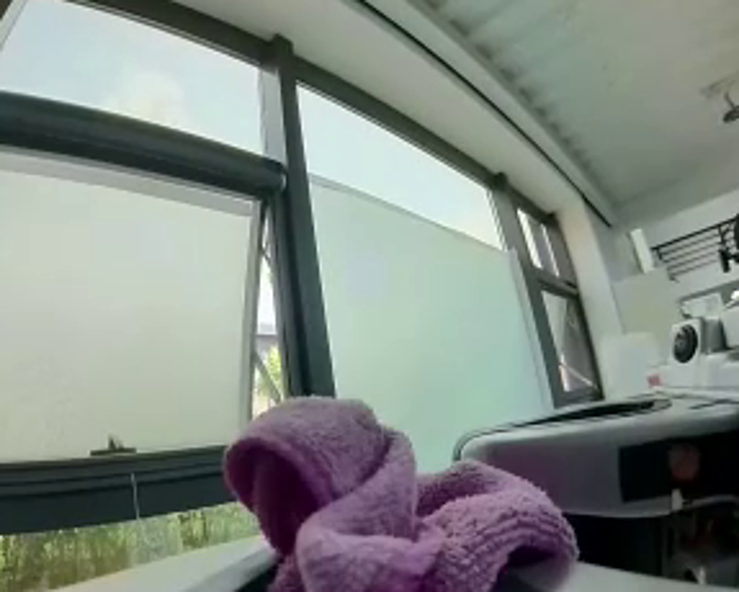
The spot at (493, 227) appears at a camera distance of 2.46m.
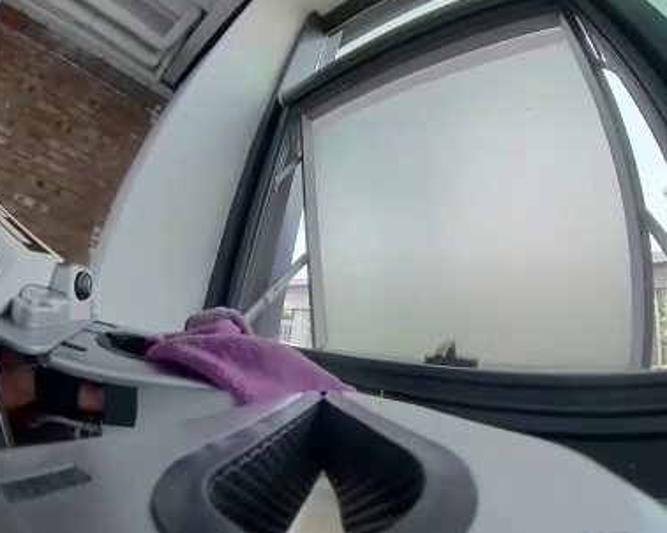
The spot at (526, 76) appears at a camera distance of 0.44m.
